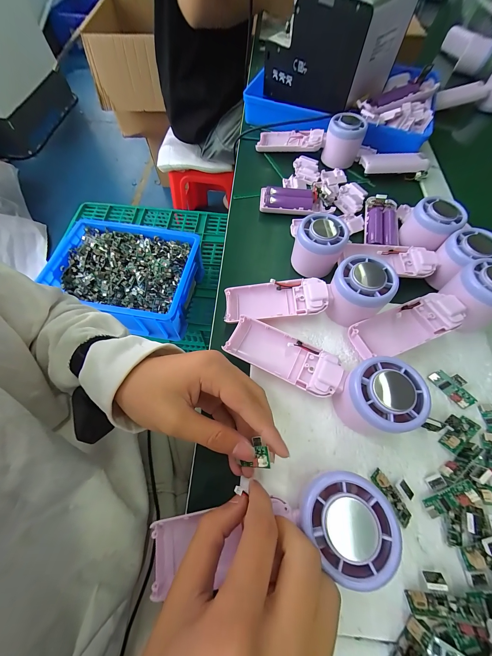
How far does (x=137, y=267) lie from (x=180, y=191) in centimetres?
50.7

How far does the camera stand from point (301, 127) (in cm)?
39.1

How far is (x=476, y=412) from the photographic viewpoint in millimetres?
222

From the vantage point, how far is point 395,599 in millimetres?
170

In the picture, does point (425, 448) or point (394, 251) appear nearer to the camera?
point (425, 448)

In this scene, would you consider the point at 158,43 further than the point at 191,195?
No

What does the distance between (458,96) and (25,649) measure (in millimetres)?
917

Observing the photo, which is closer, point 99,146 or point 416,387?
point 416,387

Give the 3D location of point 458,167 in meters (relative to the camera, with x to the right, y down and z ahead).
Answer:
(0.811, -0.613, 0.914)

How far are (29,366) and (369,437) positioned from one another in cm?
33.6

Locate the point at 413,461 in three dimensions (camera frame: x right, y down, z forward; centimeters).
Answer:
(14.5, 11.5, 20.6)

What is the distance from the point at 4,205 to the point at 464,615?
1777 millimetres

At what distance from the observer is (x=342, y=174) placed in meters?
0.373

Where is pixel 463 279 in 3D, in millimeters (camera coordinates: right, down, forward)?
(214, -47, 236)

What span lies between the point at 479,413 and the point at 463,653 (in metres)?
0.164

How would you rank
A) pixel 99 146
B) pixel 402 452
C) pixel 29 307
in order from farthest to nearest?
1. pixel 99 146
2. pixel 29 307
3. pixel 402 452

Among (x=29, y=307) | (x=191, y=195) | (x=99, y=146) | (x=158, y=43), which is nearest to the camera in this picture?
(x=29, y=307)

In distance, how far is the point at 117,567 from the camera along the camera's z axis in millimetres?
246

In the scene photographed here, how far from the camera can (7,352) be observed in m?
0.224

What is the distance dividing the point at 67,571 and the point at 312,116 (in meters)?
0.632

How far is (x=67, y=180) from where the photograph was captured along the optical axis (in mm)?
1591

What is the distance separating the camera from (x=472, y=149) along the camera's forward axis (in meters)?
0.852

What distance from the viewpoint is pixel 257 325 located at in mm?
239
